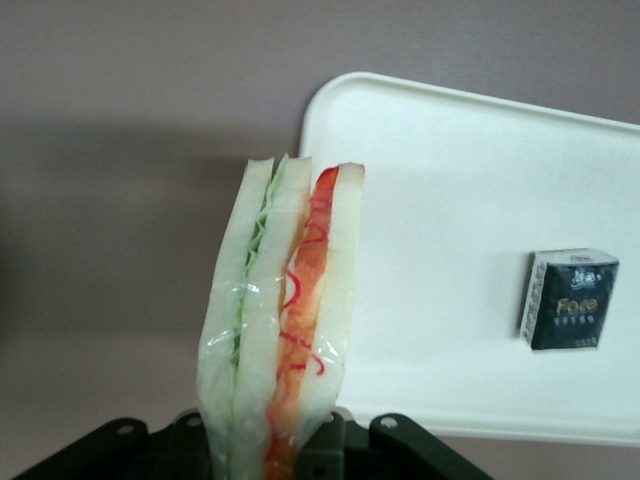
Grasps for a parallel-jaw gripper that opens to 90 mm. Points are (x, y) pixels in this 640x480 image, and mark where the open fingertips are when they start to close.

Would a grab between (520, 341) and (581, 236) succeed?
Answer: Yes

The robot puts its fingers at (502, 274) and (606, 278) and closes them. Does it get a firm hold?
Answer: Yes

